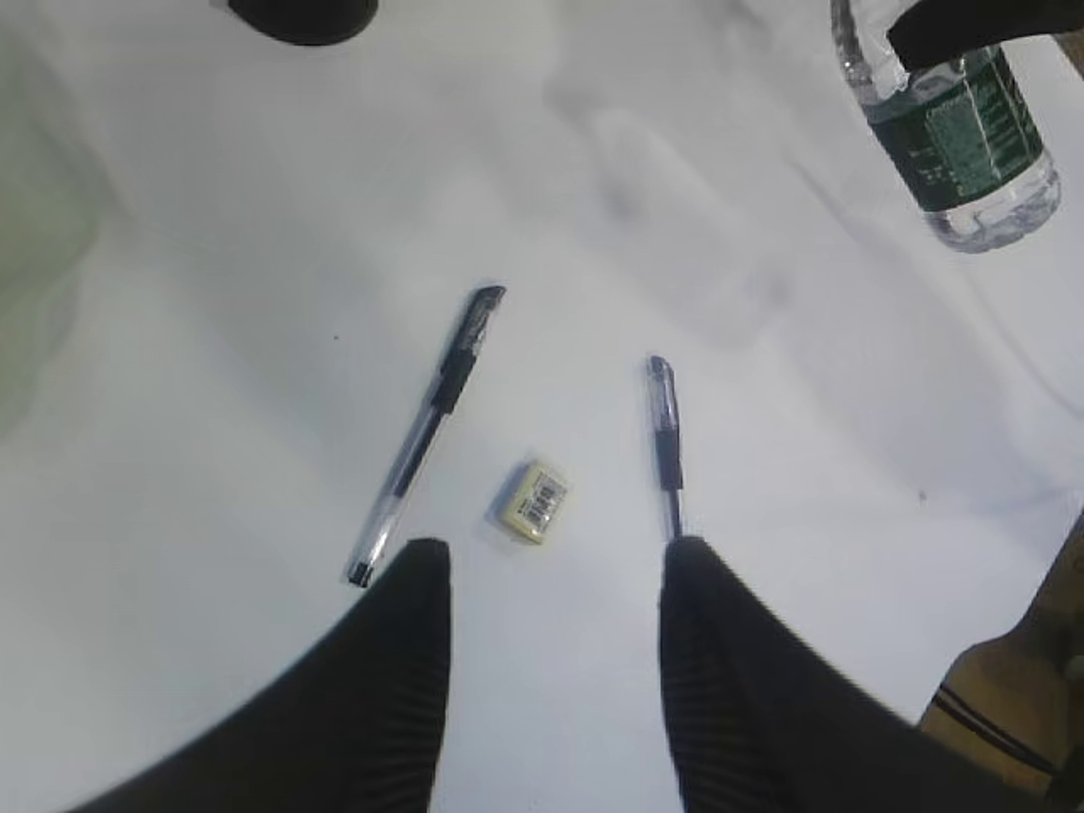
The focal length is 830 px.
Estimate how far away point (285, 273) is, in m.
0.36
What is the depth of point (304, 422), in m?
0.35
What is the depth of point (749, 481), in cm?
43.2
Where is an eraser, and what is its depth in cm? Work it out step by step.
Position in the image: (534, 502)
Opposite edges: (514, 533), (548, 467)
Apparent size = sqrt((548 - 514)^2 + (533 - 467)^2) = 74 px
Actual size ≈ 3.4 cm
Distance = focal length * actual size / apparent size = 830 * 3.4 / 74 = 38.1 cm
